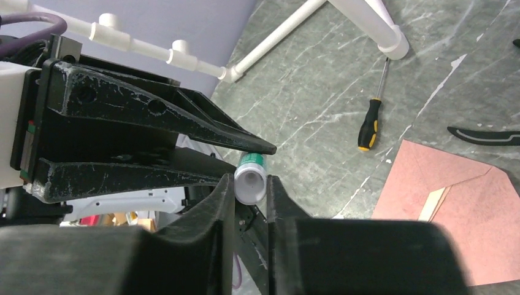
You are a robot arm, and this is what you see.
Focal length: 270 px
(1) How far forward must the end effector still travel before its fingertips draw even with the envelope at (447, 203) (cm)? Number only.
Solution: 8.7
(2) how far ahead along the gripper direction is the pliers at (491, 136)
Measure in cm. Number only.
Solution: 13.6
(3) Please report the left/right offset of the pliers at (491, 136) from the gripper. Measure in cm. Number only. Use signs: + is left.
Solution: -28.2
